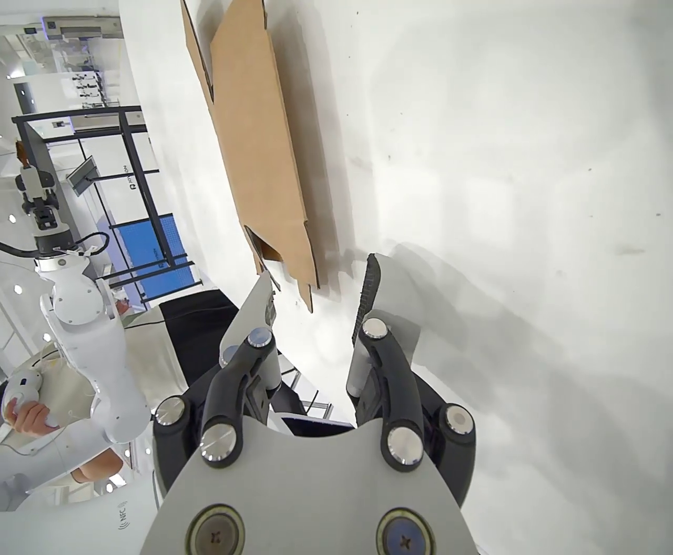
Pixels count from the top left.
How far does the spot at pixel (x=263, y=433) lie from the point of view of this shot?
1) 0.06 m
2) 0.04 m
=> 1
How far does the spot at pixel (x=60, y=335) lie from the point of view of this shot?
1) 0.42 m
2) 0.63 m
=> 1
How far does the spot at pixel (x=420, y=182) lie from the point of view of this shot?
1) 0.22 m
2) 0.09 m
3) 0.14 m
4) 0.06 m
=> 2
